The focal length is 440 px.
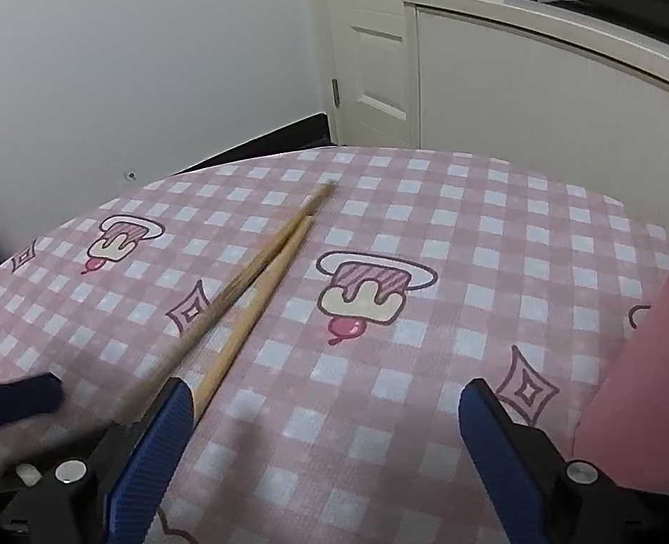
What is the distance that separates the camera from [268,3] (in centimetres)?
127.2

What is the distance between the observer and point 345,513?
0.119m

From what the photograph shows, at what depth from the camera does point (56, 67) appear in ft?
3.358

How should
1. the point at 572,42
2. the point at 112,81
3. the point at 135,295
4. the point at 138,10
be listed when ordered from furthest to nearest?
the point at 112,81 → the point at 138,10 → the point at 572,42 → the point at 135,295

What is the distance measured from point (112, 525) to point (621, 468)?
11.9cm

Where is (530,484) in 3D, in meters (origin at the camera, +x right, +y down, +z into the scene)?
(0.038, 0.041, 0.072)

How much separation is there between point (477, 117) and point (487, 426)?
0.393 m

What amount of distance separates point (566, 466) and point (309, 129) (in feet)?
5.566

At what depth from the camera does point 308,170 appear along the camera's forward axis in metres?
0.259

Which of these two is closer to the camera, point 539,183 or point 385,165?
point 539,183

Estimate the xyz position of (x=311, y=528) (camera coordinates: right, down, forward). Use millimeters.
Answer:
(-7, 77, 117)

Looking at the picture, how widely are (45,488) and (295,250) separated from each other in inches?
6.27

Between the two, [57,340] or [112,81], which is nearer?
[57,340]

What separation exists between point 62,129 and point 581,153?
4.579ft

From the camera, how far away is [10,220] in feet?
3.874

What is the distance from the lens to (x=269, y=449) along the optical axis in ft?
0.452

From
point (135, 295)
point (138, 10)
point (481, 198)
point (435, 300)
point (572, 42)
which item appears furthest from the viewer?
point (138, 10)

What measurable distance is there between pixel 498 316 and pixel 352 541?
101mm

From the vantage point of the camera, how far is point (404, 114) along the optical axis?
1.286m

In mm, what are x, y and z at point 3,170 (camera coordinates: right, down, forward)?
(-1057, -327, 1084)

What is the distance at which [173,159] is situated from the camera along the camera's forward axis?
143.7 centimetres

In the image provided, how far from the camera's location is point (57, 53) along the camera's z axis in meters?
1.002

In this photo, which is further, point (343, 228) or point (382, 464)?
point (343, 228)
